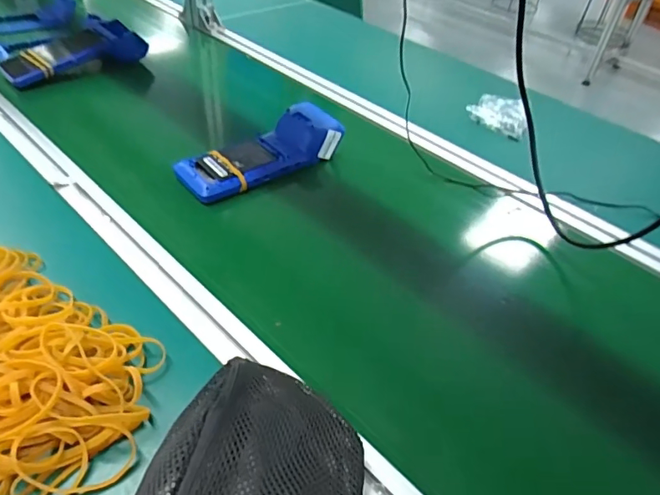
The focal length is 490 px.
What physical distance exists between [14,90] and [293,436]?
2.402 feet

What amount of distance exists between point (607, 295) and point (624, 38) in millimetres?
2329

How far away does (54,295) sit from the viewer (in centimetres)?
45.8

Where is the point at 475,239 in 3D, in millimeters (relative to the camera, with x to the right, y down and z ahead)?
(227, -11, 770)

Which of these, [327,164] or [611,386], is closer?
[611,386]

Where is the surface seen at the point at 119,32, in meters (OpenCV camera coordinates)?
(-0.342, -0.347, 0.817)

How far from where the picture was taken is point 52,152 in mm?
651

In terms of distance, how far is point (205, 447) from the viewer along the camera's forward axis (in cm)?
28.7

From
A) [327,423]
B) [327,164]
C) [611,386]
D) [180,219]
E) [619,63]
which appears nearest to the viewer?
[327,423]

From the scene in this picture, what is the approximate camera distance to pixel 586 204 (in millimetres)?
640

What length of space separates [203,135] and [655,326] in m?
0.942

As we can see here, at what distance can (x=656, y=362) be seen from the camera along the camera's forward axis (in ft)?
1.709

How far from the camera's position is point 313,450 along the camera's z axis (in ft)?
1.047

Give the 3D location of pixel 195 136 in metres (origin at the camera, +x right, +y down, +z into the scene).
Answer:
(-0.306, -0.250, 1.128)

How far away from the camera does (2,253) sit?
48.9cm

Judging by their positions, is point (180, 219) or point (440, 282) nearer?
point (440, 282)

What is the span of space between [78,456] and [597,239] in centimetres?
54.5

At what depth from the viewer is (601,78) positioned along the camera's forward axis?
93.09 inches

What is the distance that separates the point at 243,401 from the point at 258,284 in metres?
0.849

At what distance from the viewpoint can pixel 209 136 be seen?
1.135m

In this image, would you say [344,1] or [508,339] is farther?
[344,1]

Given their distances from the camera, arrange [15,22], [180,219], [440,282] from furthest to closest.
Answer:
[180,219] → [15,22] → [440,282]

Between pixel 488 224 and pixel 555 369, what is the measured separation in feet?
0.769
